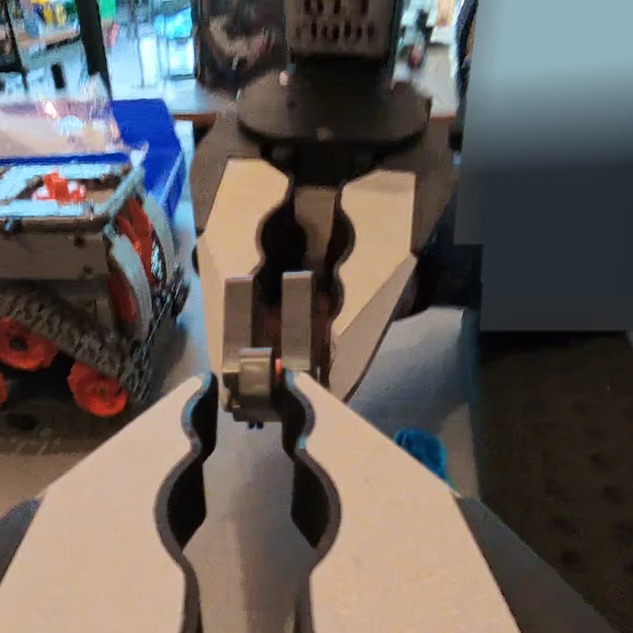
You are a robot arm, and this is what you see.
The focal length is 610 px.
Find out if the tracked brick vehicle @ [60, 297] is farther than 8.5 in from the camera
(1) Yes (2) No
(1)
Quick check: how far is point [423, 603] from the tracked brick vehicle @ [60, 297]?
(1) 6.4 in (2) 22.5 in (3) 12.0 in (4) 3.4 in
(3)
Find the distance between point [430, 456] and the camera.
(1) 12.3 in (2) 6.1 in
(1)
Give me the depth of point [442, 613].
(1) 2.8 in (2) 1.6 in (3) 5.1 in
(1)
Say which is more distant from the camera: point [306, 42] or point [423, 603].
(1) point [306, 42] (2) point [423, 603]
(1)
